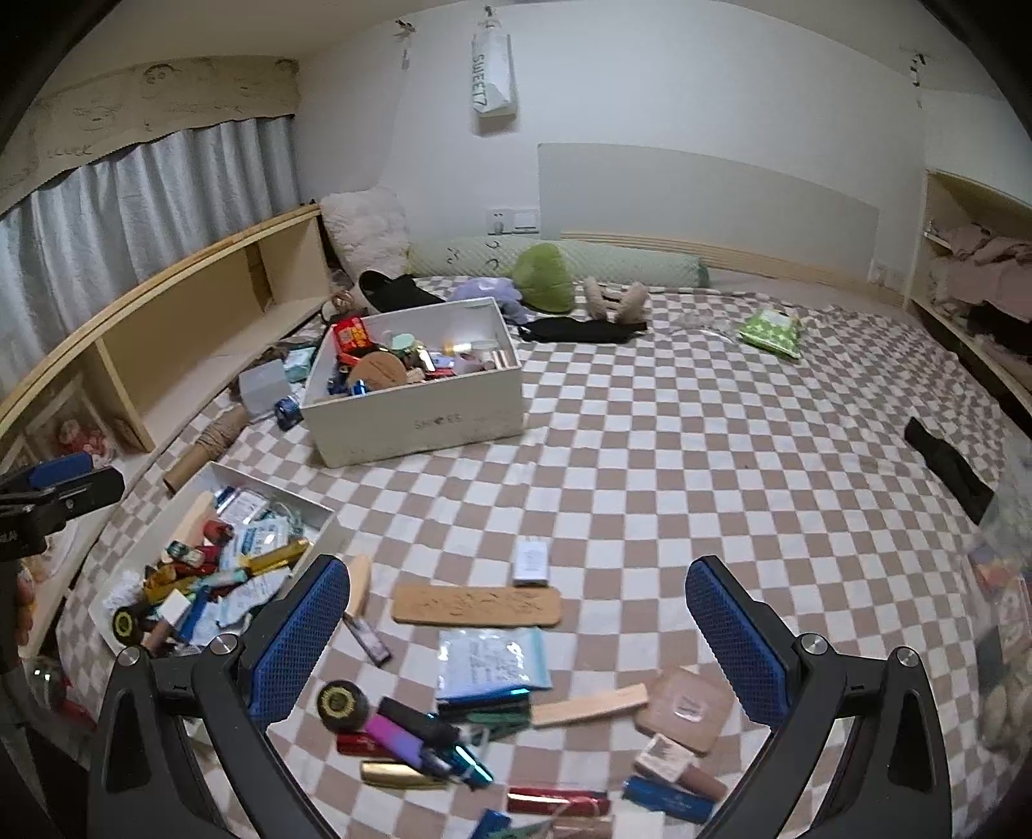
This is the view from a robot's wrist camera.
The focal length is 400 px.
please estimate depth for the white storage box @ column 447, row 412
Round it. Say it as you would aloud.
Twenty-one inches

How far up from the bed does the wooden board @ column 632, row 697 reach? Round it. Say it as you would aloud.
One inch

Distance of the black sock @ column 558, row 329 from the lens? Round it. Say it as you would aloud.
Thirty-one inches

